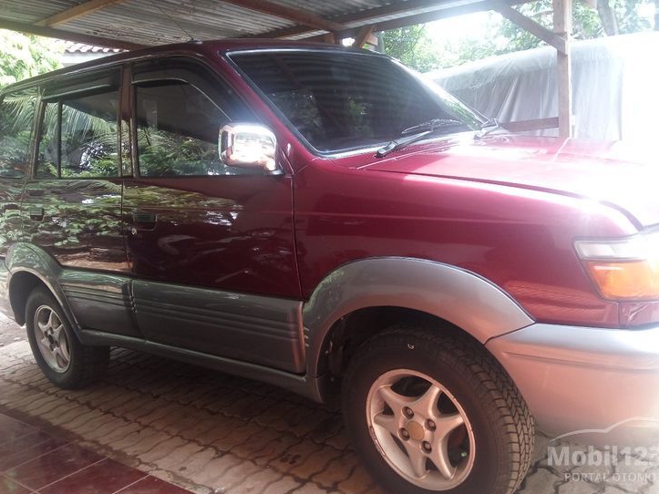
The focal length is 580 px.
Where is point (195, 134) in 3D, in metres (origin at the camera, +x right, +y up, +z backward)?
(-0.66, 0.55, -2.87)

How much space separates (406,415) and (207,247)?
4.00ft

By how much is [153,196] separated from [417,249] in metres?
1.55

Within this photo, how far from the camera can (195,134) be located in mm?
2865

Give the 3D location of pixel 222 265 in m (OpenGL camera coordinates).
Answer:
(-0.50, -0.09, -2.74)

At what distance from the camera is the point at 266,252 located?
2564 millimetres

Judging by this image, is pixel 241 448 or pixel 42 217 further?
pixel 42 217

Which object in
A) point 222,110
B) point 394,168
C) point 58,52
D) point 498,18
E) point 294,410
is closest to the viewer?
point 394,168

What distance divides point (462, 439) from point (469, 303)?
0.63 m

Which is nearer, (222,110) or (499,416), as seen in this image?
(499,416)

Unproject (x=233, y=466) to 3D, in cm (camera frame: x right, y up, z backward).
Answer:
(-48, -109, -288)

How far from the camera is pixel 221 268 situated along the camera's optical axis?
275 cm

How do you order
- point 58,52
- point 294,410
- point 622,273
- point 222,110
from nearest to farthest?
point 622,273 < point 222,110 < point 294,410 < point 58,52

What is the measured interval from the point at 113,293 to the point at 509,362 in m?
2.30

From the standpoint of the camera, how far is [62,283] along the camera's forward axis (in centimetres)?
361

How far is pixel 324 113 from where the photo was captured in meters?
2.73

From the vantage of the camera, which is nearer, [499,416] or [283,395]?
[499,416]

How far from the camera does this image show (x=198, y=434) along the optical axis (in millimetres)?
3247

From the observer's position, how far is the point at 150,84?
10.1 feet

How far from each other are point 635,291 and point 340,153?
1.29m

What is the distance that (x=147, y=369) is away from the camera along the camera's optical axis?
437 centimetres

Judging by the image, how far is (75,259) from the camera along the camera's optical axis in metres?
3.51

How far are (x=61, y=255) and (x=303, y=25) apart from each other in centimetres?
399
